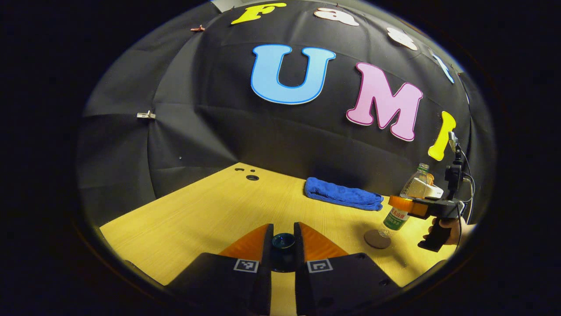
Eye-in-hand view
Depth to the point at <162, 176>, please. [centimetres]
Roughly 53.2 centimetres.

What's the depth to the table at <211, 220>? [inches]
Roughly 11.0 inches.

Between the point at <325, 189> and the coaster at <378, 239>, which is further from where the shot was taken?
The point at <325, 189>.

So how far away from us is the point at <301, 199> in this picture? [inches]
Roughly 19.1 inches.

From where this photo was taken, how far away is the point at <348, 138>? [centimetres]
Roughly 50.5 centimetres.

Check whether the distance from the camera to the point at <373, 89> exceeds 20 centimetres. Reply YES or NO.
YES.

